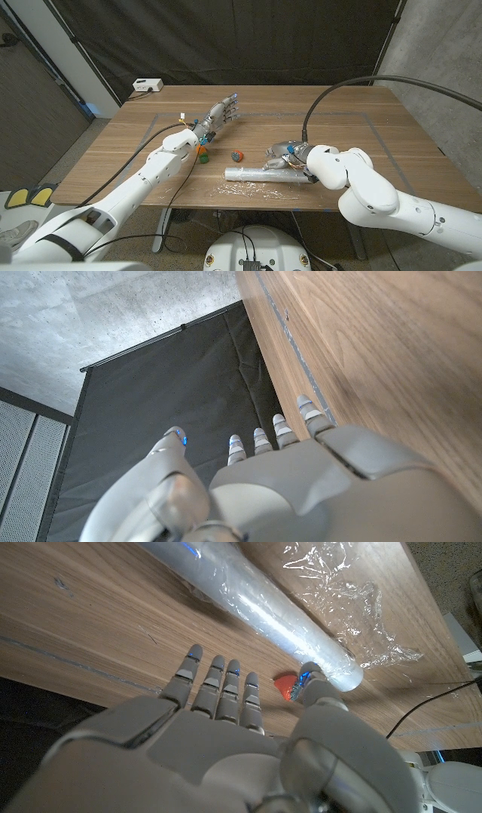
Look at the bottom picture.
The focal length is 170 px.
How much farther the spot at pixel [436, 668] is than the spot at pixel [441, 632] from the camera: 5.2 cm.
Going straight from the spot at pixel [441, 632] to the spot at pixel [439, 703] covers 22.0 cm.
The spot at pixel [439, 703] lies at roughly 34.3 cm from the camera.
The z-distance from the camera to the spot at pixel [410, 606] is 19.1 cm.
